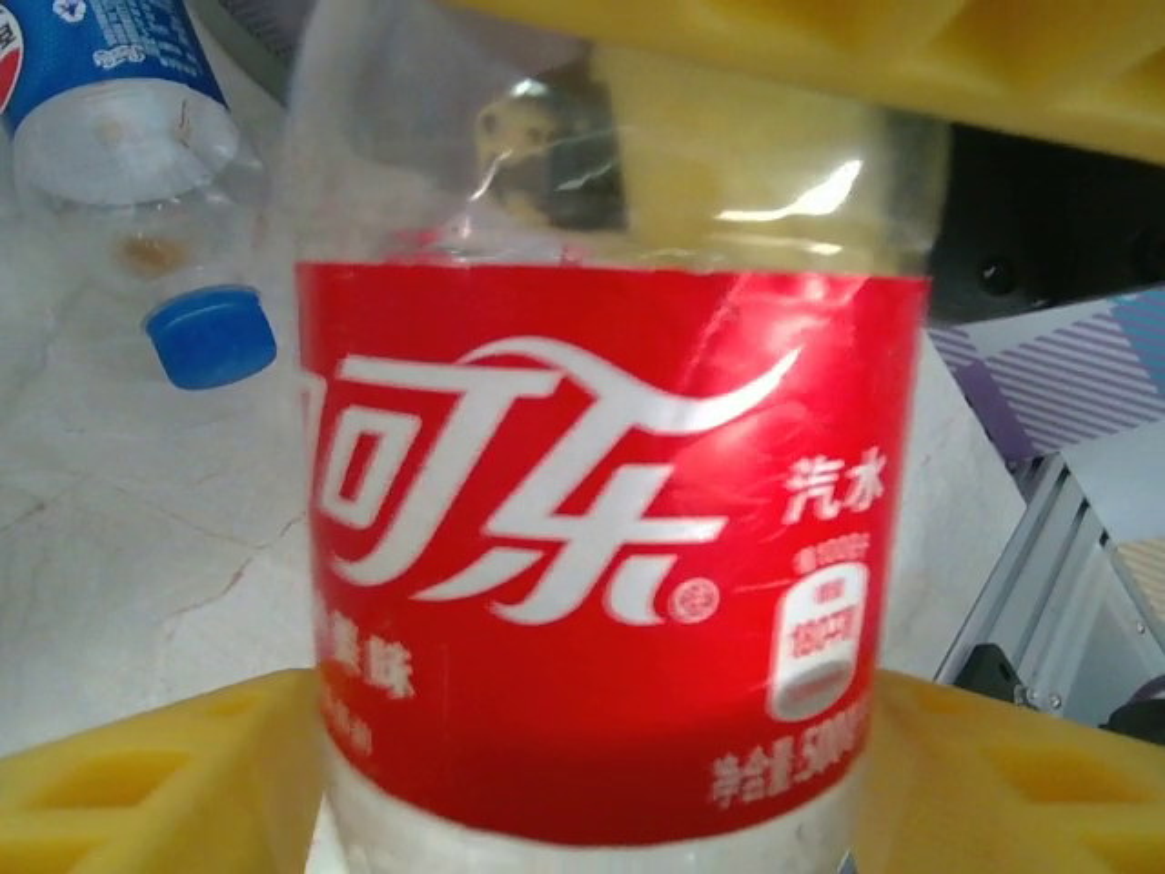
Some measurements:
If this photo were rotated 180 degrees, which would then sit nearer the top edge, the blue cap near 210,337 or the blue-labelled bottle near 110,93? the blue cap
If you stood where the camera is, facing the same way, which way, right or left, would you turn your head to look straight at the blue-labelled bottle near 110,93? left
